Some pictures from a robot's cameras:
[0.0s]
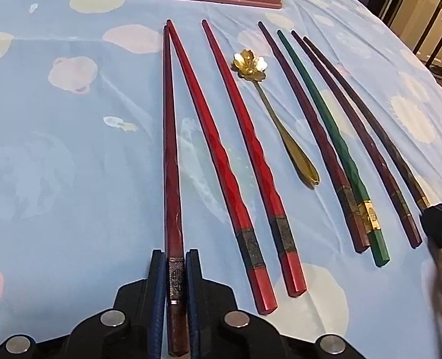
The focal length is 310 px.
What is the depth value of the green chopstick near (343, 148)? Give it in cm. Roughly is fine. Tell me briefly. Somewhere near 20 cm.
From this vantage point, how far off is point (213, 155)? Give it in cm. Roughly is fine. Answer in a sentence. Its depth is about 17 cm.
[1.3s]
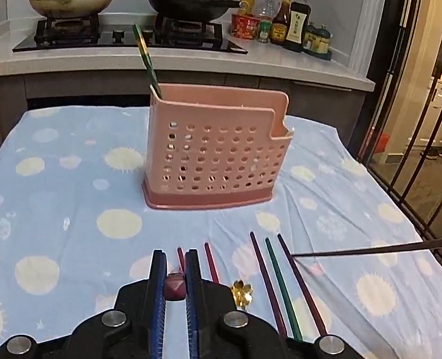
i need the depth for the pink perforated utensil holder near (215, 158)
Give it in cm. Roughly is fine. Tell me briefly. 38 cm.
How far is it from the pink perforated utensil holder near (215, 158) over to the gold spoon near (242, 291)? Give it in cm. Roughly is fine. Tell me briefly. Just about 16 cm.
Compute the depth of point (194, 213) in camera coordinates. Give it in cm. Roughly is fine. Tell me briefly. Approximately 40 cm.
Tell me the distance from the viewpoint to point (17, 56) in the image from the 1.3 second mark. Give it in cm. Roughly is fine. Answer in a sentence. Its depth is about 69 cm.
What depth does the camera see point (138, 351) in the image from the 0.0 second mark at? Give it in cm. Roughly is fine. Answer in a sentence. The camera is 6 cm from point (138, 351) in the image from the 0.0 second mark.
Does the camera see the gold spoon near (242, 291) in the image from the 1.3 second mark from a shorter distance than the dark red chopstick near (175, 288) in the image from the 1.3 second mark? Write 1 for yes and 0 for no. 0
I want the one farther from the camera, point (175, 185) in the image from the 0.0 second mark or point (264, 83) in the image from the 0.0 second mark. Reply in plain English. Looks like point (264, 83) in the image from the 0.0 second mark.
